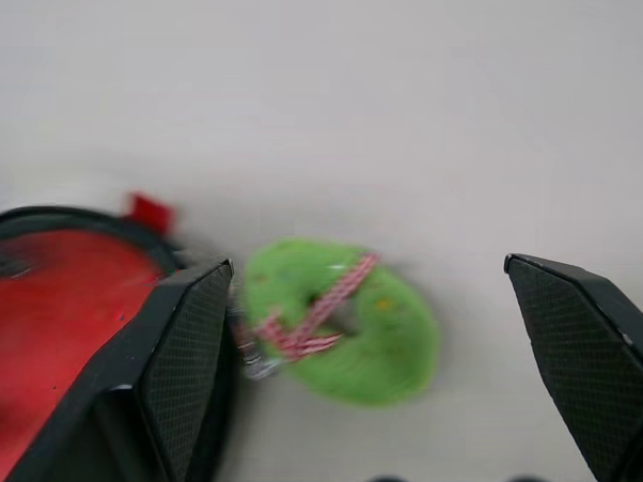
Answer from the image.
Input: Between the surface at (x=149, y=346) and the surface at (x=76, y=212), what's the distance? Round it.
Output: About 17cm.
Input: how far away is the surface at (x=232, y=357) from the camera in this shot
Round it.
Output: About 17cm.
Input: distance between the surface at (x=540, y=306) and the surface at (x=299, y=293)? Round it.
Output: About 10cm.
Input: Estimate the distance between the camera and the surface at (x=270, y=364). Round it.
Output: About 17cm.
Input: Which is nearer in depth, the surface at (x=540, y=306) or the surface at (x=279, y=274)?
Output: The surface at (x=540, y=306).
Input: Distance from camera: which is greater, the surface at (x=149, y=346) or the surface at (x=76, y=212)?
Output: The surface at (x=76, y=212).
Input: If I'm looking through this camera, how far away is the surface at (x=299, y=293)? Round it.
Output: About 18cm.
